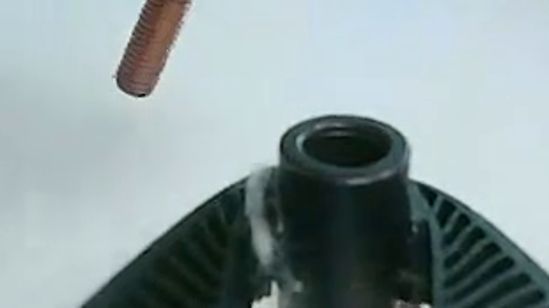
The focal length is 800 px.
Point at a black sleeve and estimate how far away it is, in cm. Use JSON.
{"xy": [339, 239], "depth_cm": 11.4}
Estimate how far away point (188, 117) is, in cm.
34.6
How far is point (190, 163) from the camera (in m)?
0.323
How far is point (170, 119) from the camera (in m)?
0.345
